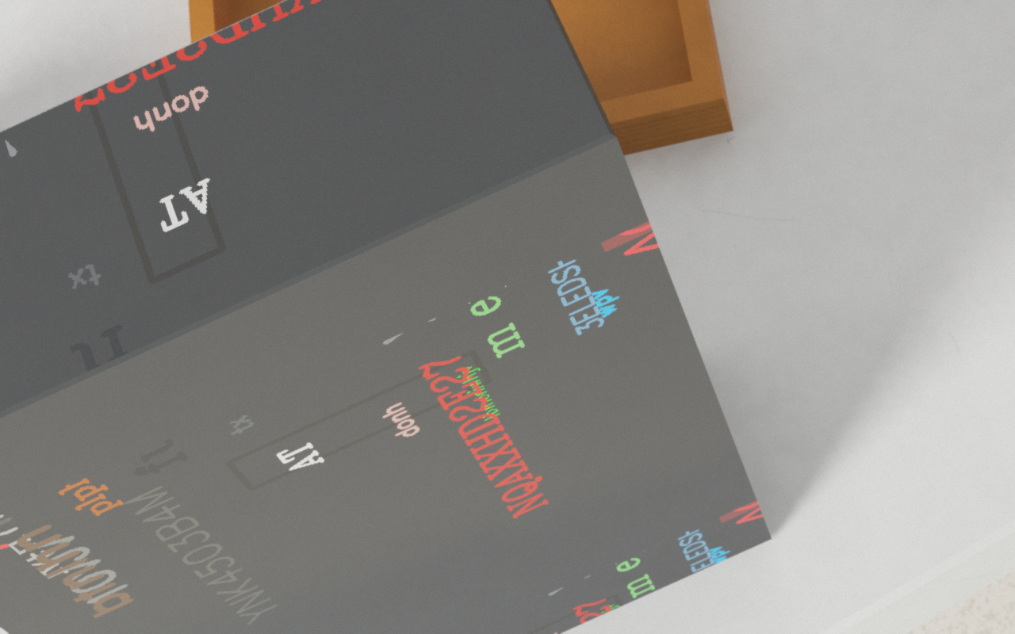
Q1. How far away does the point at (672, 311) sit from the point where this was shot? Measure in millimeters. Digits only.
A1. 484

Q2. Please compute the straight-line distance between the point at (672, 311) and the point at (927, 557). Measure in millimeters. Digits only.
A2. 141

Q3. The point at (927, 557) vs the point at (104, 298): is the first one farther from the camera? Write 1 for yes and 0 for no.
A3. 1

Q4. How far into the scene is the point at (349, 624), counting from the camera? Measure in millimeters. Digits only.
A4. 553

Q5. Note to self: check how much farther the point at (666, 18) is from the camera than the point at (402, 521). Measure in millimeters. Digits only.
A5. 156

Q6. How far away does the point at (192, 487) sit from the point where this was shot? Measure in millimeters. Digits only.
A6. 474

Q7. Distance between the point at (192, 487) and the point at (104, 298) please
Measure in millimeters. Digits only.
A7. 56

